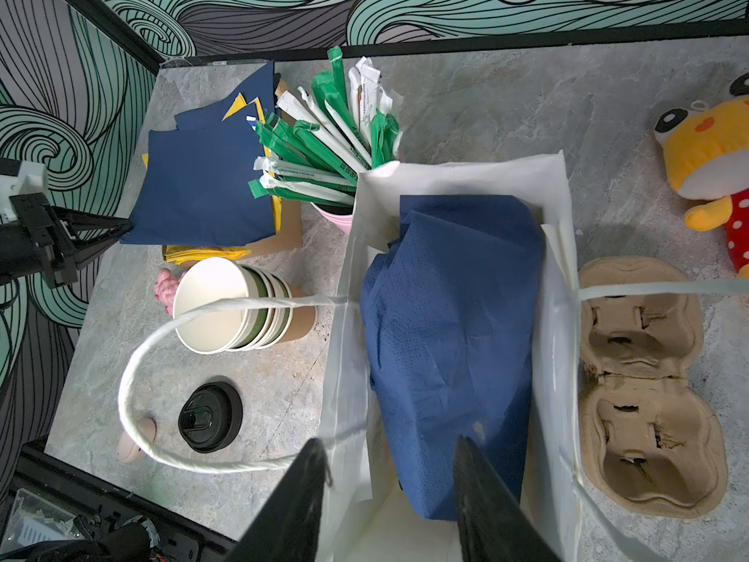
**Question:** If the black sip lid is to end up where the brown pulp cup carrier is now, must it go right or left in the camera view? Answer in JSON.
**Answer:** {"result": "right"}

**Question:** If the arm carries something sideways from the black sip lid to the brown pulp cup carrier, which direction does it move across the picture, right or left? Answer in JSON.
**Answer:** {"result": "right"}

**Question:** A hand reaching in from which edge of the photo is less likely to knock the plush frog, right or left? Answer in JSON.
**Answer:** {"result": "left"}

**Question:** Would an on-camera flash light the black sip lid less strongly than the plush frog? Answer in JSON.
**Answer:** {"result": "yes"}

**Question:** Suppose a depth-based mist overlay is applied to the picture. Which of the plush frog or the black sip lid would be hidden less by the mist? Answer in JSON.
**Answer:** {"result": "the plush frog"}

